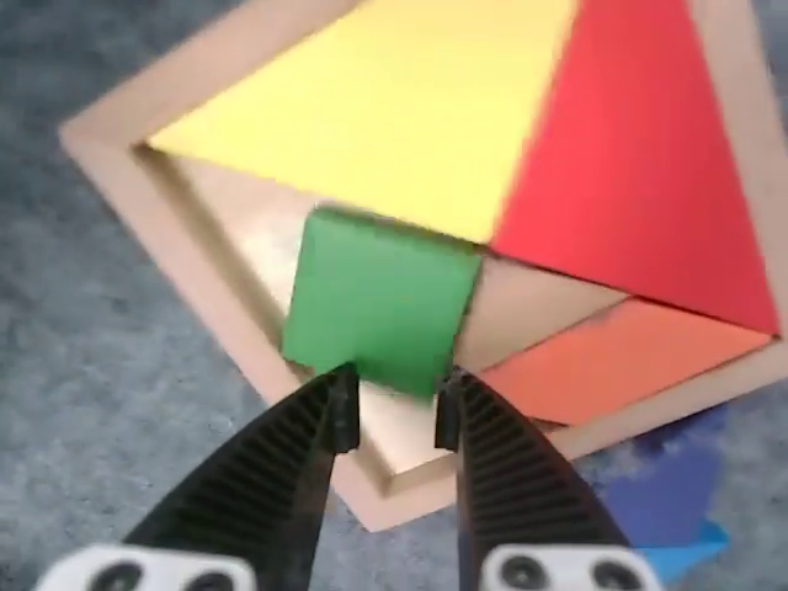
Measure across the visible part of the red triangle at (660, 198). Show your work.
Real size ≈ 4.7 cm
Endpoints: (632, 293), (704, 57)
Apparent size = √((704 − 632)² + (293 − 57)²) = 247 px
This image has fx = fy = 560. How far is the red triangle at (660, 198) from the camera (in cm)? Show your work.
Depth = focal length × real size ÷ apparent size = 560 × 4.7 ÷ 247 = 10.7 cm
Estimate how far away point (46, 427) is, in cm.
14.3
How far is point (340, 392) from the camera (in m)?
0.111
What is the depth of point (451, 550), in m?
0.169
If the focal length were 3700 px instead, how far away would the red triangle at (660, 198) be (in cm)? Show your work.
Depth = focal length × real size ÷ apparent size = 3700 × 4.7 ÷ 247 = 70.4 cm
